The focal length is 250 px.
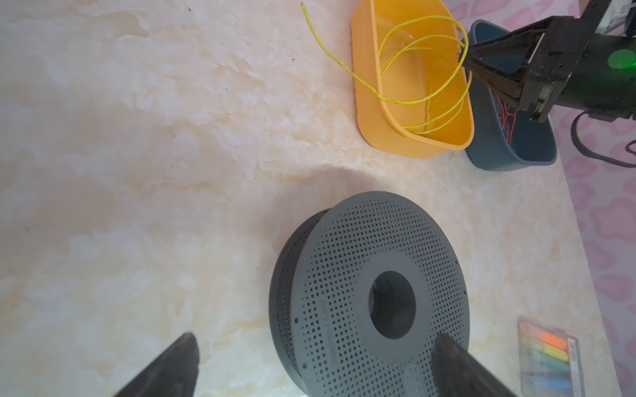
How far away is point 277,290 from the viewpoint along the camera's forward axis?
0.25 meters

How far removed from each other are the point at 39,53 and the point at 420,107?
1.480ft

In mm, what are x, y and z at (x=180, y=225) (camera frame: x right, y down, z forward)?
(-127, 23, 231)

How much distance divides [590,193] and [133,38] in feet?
2.93

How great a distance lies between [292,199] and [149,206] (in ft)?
0.45

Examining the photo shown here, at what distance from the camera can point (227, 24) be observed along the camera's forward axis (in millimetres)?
302

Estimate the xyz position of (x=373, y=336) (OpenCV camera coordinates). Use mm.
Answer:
(47, 109, 215)

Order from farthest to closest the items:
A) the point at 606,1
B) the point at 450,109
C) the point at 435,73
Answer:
the point at 435,73, the point at 450,109, the point at 606,1

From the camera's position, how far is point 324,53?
35.9cm

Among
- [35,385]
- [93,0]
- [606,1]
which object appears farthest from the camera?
[93,0]

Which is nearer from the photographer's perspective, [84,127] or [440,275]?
[84,127]

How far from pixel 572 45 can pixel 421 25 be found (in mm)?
257

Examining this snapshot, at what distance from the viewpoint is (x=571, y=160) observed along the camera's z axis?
63.6cm

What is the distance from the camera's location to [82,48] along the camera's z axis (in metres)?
0.23

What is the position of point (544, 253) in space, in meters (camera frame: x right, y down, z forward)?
(0.421, 0.096, 0.483)

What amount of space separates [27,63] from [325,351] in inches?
13.03

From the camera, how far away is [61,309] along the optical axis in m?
0.18

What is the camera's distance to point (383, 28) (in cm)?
41.9

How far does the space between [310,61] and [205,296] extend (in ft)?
0.97

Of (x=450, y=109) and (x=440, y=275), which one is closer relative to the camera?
(x=440, y=275)

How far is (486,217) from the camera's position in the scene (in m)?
0.43

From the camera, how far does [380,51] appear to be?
40.7 cm

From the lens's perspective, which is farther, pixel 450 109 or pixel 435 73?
pixel 435 73
